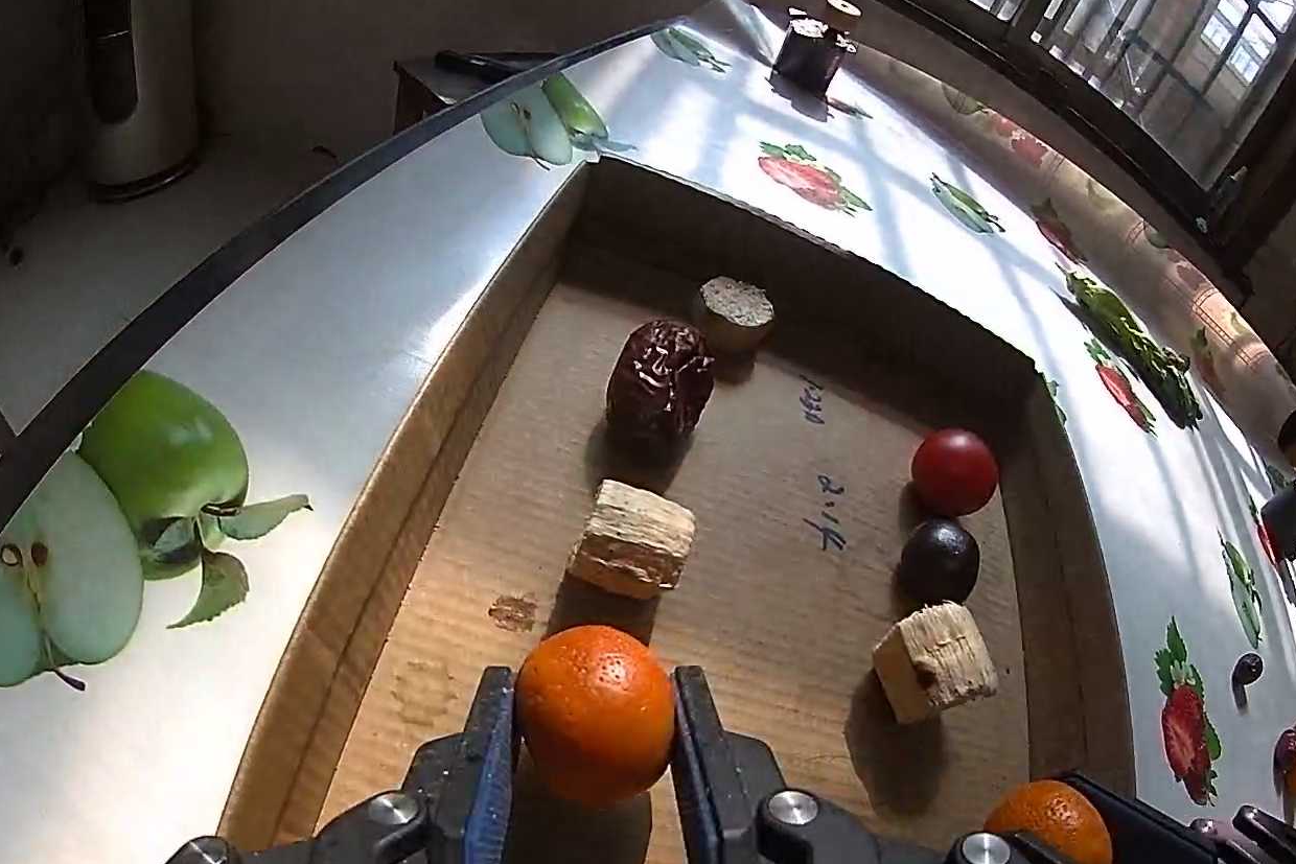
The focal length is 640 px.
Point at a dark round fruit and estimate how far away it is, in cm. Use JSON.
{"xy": [940, 561], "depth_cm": 16.4}
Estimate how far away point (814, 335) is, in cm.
22.8
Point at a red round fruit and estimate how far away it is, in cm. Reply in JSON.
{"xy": [952, 469], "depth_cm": 18.0}
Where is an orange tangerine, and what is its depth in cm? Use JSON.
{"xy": [597, 715], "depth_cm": 9.9}
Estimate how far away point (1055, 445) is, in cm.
19.7
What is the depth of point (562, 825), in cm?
12.1
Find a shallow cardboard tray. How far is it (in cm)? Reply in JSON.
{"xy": [433, 462], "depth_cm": 14.2}
